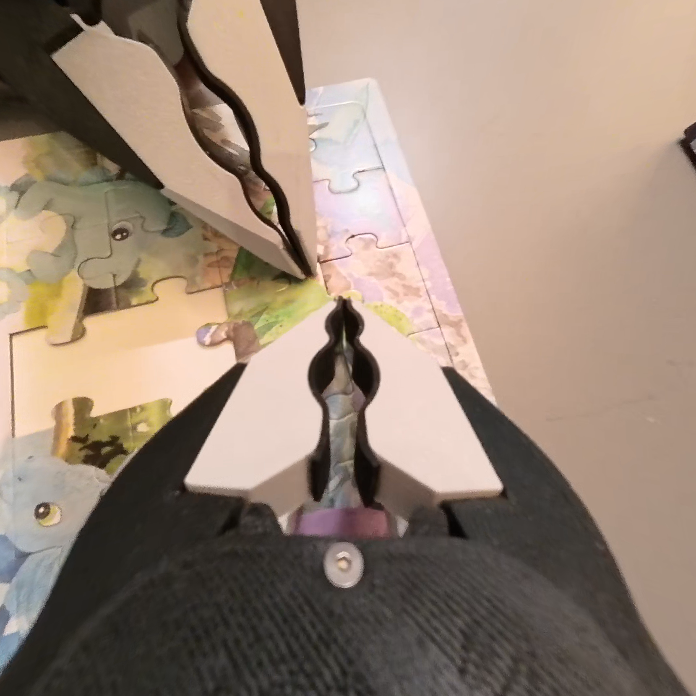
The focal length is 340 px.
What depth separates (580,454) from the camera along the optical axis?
0.151 meters

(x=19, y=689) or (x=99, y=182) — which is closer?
(x=19, y=689)

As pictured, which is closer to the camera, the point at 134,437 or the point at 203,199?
the point at 203,199

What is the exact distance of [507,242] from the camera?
172 mm

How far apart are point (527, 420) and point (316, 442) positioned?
11.8 cm

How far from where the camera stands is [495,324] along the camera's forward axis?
0.162 metres

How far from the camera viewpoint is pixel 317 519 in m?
0.140

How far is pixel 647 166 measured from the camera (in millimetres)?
185

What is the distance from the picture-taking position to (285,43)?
10.7 centimetres

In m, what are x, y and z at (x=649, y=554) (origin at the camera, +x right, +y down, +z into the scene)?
(0.123, 0.084, 0.144)

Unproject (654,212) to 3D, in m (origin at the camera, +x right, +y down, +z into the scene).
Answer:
(0.164, -0.073, 0.179)

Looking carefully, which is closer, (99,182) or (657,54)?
(99,182)

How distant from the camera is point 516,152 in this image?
0.183 metres

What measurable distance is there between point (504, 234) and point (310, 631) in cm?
18.0

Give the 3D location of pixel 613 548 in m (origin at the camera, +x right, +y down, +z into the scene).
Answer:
(0.109, 0.082, 0.144)

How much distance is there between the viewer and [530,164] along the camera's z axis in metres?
0.182

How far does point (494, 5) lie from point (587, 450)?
270mm

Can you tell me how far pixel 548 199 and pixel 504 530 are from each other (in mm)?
181

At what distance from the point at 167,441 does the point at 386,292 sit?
11.6 centimetres

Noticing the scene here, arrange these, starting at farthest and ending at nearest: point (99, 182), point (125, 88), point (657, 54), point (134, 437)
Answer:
1. point (657, 54)
2. point (99, 182)
3. point (134, 437)
4. point (125, 88)

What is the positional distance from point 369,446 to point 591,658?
4.3cm

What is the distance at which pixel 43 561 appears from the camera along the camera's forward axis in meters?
0.133

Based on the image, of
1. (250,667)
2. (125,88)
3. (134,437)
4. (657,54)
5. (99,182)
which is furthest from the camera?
(657,54)
